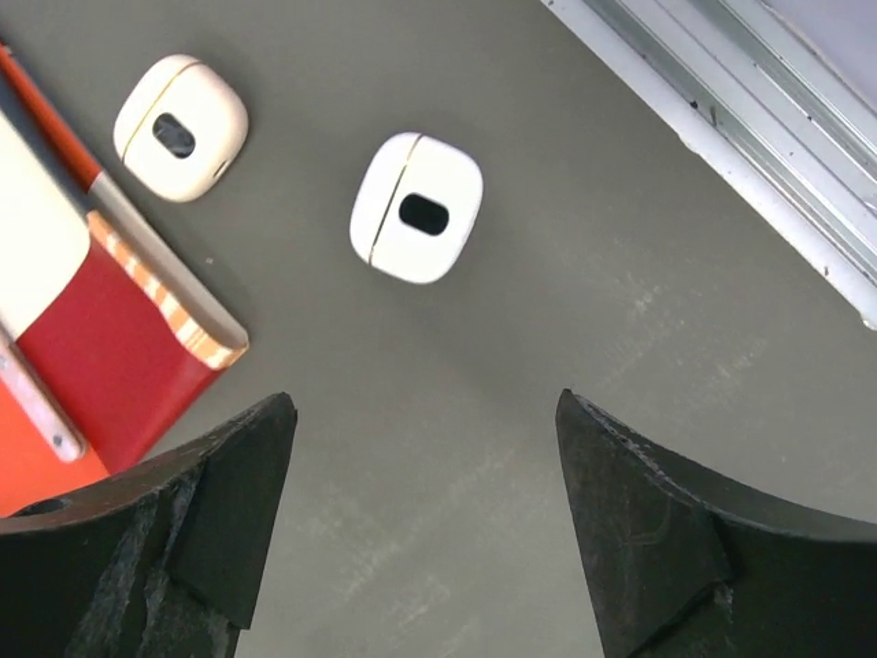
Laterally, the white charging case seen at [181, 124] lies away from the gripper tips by 9.6 cm left.
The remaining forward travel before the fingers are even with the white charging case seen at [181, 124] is 11.6 cm.
